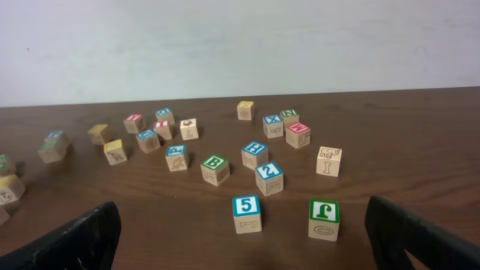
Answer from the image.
Input: Which of the blue-edged cube at (256, 150) or the block at (324, 218) survives longer if the picture is cropped upward from its bottom?
Output: the blue-edged cube
Input: Suppose the small cube at (328, 157) moved straight down the image without any sideways drift. Would it end up in the right half of the frame?
Output: yes
Input: Where would you grab the small cube at (328, 157), its right or left side, to pull it in toward the middle of the image?
Output: left
